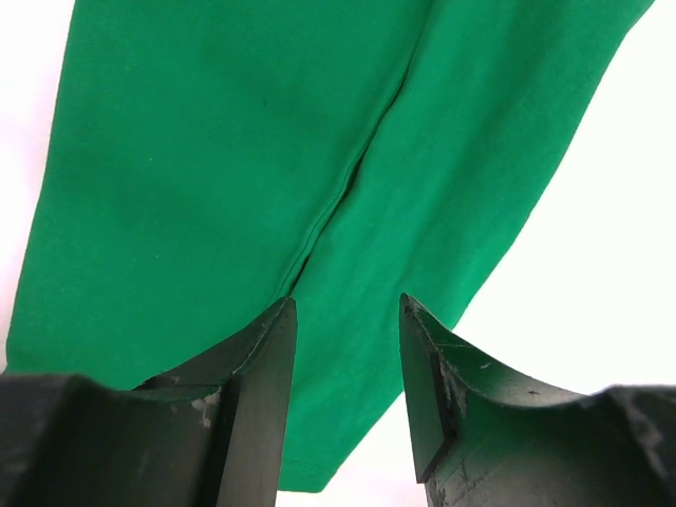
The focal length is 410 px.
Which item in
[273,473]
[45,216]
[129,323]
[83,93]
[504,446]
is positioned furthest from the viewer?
[129,323]

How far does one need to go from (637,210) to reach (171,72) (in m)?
0.25

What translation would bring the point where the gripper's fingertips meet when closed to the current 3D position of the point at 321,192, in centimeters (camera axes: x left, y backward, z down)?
(1.2, -5.9, -5.0)

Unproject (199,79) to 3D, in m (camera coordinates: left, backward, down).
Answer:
(0.065, -0.186, -0.079)

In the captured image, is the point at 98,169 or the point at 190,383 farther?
the point at 98,169

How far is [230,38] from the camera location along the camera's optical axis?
0.18 metres

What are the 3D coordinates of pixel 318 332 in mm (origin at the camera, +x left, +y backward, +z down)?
(15, -241, 45)

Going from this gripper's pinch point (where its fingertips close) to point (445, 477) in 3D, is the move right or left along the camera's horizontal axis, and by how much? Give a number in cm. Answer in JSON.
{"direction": "right", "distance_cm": 1.8}

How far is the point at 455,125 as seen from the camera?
199mm

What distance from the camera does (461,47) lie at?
0.19 metres

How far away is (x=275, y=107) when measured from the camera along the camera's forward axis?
0.19m

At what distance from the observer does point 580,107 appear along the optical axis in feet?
0.66

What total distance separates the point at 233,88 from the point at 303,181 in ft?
0.17

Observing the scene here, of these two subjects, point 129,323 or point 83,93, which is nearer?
point 83,93

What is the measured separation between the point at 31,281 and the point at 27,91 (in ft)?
0.33

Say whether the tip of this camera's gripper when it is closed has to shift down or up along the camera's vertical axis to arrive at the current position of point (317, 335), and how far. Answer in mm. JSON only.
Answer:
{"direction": "down", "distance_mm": 28}

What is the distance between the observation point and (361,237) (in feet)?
0.72

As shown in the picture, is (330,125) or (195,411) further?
(330,125)

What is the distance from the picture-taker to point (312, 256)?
22.3cm

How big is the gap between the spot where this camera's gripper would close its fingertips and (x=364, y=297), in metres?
0.09

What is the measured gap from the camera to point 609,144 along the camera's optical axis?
0.692 feet

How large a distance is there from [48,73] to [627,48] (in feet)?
0.89

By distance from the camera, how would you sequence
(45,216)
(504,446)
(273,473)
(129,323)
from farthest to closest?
(129,323)
(45,216)
(273,473)
(504,446)

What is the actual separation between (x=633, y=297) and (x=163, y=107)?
0.921 ft

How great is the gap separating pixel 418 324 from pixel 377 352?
0.14 metres

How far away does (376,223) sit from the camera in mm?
217

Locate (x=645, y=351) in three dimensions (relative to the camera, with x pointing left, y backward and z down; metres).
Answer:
(-0.194, -0.262, 0.062)
